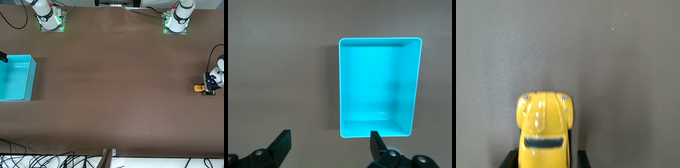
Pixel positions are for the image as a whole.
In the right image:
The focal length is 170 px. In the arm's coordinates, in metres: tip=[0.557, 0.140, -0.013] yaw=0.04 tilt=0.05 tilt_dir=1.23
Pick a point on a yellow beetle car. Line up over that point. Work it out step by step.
Yellow beetle car: at (544, 131)
Where the gripper would land: (547, 158)
Gap right in the image: about 0.000 m
Gap up in the image: about 0.036 m
Image right, in the arm's axes = (cos(yaw), sin(yaw)) = (cos(0.04), sin(0.04)) = (0.999, 0.040)
Image up, in the arm's axes = (-sin(yaw), cos(yaw)) = (-0.040, 0.999)
Move = gap right * image right + gap up * image up = 0.000 * (0.999, 0.040) + 0.036 * (-0.040, 0.999) = (-0.001, 0.036) m
Goal = tip + move = (0.557, 0.140) + (-0.001, 0.036) = (0.556, 0.176) m
Distance to move = sqrt((-0.001)^2 + 0.036^2) = 0.036 m
Lined up already (within 0.02 m)? 0.036 >= 0.02, so no
